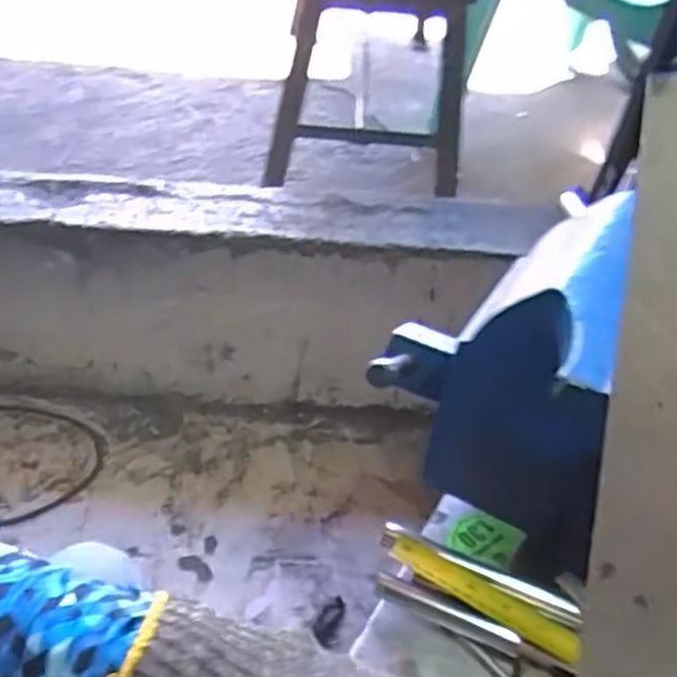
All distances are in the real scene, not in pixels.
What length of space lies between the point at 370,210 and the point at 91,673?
1.035 meters

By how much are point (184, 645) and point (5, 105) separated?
5.311 ft

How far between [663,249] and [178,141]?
1413 mm

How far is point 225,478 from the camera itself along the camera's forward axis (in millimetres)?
1289

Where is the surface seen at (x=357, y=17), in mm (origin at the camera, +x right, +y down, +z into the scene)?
(31, -712, 1875)

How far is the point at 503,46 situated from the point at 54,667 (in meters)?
1.561

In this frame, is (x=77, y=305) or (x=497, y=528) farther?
(x=77, y=305)

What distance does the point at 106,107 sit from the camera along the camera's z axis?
163.1cm

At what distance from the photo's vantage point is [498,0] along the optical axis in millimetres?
1502

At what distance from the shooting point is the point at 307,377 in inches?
53.27

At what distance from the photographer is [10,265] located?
117.6 cm

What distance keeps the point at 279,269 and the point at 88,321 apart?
1.095 ft

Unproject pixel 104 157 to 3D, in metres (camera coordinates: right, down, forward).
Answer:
(-0.445, -0.338, 1.480)

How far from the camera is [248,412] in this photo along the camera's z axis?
1.401 meters

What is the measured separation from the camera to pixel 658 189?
278 millimetres

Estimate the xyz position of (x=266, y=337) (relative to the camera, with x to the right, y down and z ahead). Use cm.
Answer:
(-12.1, 0.2, 129.3)

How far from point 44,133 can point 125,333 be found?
1.713 feet

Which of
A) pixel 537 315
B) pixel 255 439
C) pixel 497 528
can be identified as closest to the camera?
pixel 537 315

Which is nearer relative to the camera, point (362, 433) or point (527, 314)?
point (527, 314)

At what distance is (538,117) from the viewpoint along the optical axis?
1.726 m

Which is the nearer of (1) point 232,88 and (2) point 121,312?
(2) point 121,312

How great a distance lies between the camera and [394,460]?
4.410ft

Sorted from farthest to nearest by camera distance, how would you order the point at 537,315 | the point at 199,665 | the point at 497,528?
1. the point at 497,528
2. the point at 537,315
3. the point at 199,665
